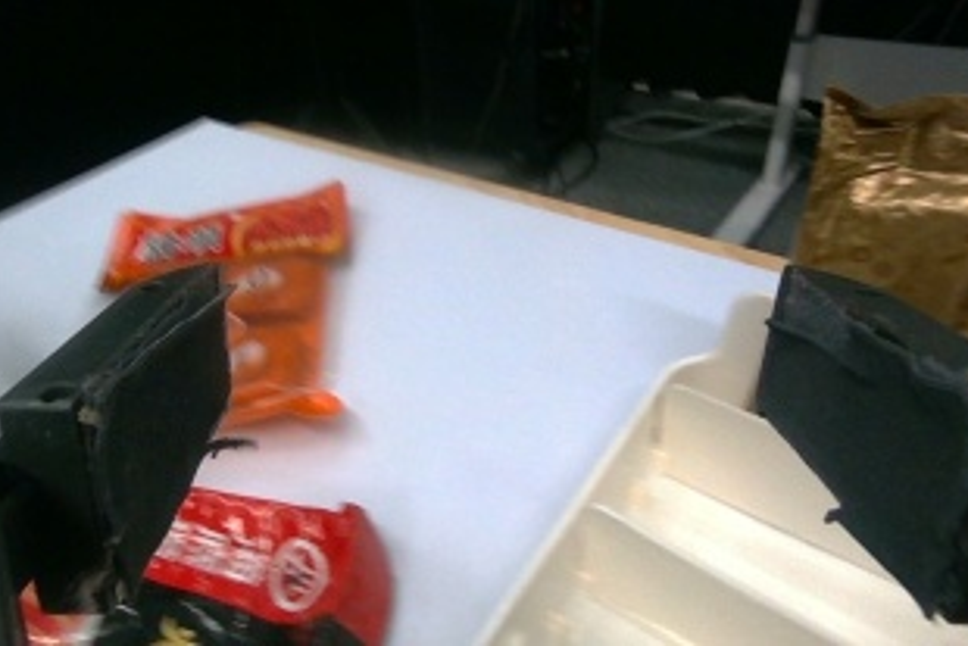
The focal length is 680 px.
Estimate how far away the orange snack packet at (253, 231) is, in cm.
52.3
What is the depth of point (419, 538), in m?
0.31
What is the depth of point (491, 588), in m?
0.29
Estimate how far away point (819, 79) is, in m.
1.53
